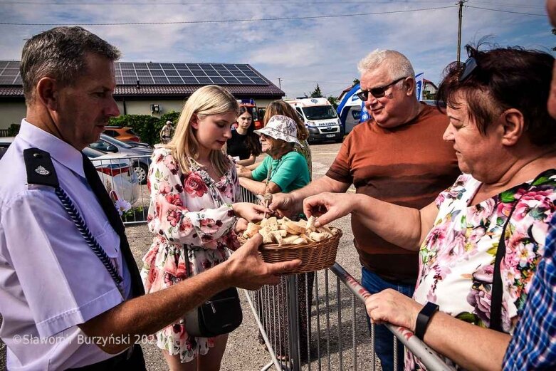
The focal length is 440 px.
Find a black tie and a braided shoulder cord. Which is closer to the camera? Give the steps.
Black tie: at (113, 223), depth ≈ 102.4 cm
Braided shoulder cord: at (89, 236), depth ≈ 87.7 cm
Compare the depths: 87.7 < 102.4
Answer: braided shoulder cord
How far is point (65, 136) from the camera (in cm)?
95.0
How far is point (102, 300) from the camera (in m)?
0.84
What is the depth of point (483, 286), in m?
0.82
